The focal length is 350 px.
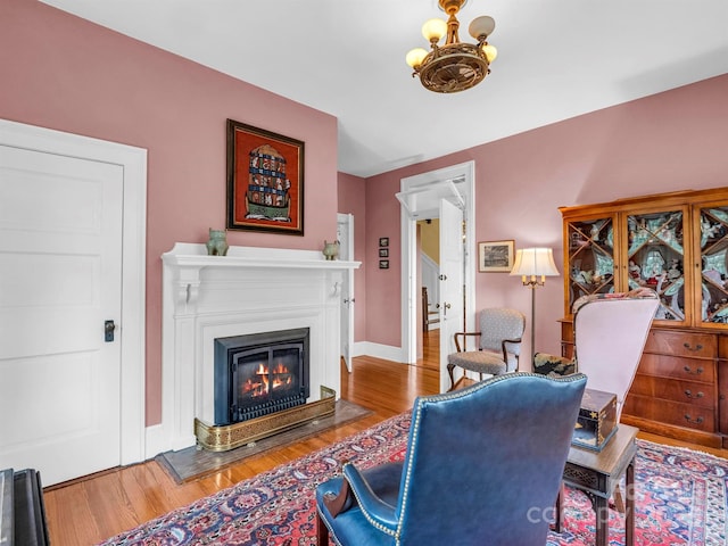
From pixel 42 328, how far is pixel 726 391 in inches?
183

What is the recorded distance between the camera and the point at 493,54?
78.1 inches

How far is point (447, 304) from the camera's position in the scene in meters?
3.88

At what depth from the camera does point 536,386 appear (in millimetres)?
923

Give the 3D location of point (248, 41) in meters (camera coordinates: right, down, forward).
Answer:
(-0.81, -1.62, 2.45)

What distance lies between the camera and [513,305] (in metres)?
4.02

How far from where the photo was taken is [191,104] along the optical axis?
2.68m

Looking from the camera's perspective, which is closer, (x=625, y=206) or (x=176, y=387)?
(x=176, y=387)

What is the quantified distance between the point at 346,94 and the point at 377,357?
375cm

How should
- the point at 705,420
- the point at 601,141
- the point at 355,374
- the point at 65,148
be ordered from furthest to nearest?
1. the point at 355,374
2. the point at 601,141
3. the point at 705,420
4. the point at 65,148

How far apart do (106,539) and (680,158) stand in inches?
187

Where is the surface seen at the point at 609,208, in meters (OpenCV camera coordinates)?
(2.17, -0.57, 3.11)

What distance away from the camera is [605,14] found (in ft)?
7.12

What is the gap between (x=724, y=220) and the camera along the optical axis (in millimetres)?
2648

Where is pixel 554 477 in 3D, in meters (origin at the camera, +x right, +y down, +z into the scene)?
(0.58, 0.62, 1.07)

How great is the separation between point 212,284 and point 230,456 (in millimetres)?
1246

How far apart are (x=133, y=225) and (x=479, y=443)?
99.5 inches

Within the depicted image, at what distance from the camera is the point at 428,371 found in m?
4.67

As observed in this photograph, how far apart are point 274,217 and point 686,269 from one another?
11.1 feet

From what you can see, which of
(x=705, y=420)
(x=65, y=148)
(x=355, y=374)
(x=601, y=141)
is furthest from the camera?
(x=355, y=374)

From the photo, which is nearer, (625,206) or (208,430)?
(208,430)

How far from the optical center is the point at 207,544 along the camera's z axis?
5.49ft
